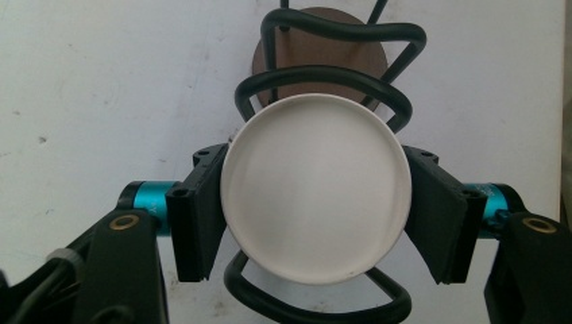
Prompt: What is the depth value of pixel (146, 126)?
A. 454 mm
B. 238 mm
Response: B

Prompt: Compute the norm of the vector from pixel (418, 280) to pixel (146, 126).
A. 244 mm
B. 101 mm
C. 157 mm
Response: A

Prompt: What's the camera's distance to pixel (489, 46)?
A. 131 mm
B. 244 mm
Response: B

Prompt: Find the distance between pixel (489, 46) and pixel (285, 137).
A. 390 mm
B. 166 mm
C. 254 mm
D. 108 mm
Response: C

Prompt: Judging by depth only, is pixel (540, 174) nearer to the viewer than pixel (285, 137)?
A. Yes
B. No
Response: B

